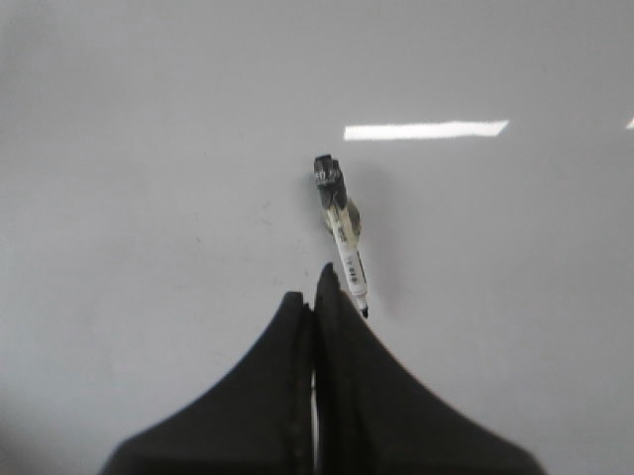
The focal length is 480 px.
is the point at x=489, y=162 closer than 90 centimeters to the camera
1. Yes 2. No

1

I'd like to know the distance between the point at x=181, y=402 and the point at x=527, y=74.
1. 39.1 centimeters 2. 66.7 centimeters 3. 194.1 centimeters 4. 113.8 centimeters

1

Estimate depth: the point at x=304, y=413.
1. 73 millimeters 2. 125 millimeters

1

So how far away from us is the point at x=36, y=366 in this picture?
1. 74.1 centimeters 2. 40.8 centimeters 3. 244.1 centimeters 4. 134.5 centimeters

2

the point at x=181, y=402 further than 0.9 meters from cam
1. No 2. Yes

1

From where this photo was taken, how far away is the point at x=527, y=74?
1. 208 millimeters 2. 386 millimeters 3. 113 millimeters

2

